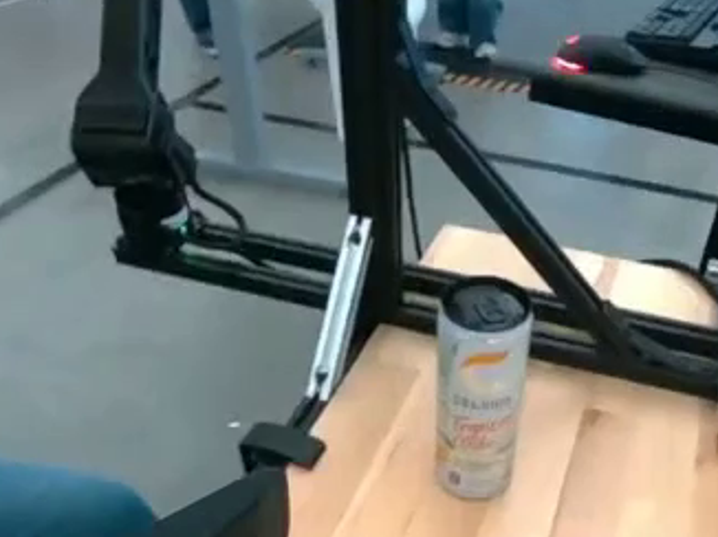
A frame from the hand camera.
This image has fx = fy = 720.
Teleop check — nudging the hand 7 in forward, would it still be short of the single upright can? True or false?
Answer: true
